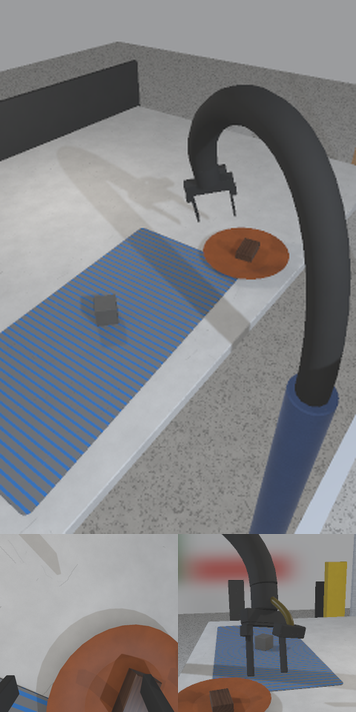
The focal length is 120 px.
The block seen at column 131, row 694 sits 15 centimetres from the camera.
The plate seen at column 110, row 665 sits 17 centimetres from the camera.
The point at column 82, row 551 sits 16 centimetres from the camera.
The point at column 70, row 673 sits 15 centimetres from the camera.
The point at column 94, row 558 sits 16 centimetres from the camera.
